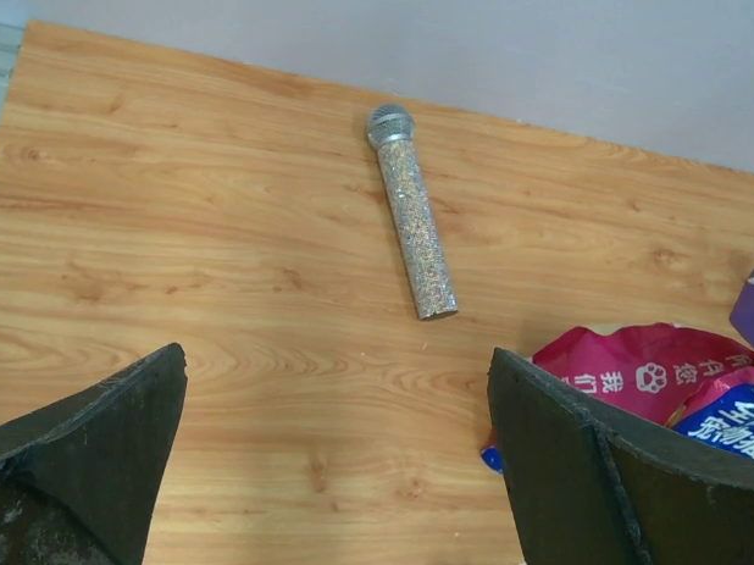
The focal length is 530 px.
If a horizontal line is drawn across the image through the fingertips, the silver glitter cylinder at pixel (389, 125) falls above it.
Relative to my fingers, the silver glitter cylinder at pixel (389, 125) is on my right.
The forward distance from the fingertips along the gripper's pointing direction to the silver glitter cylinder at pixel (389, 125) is 397 millimetres.
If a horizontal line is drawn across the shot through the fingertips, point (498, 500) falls below it.
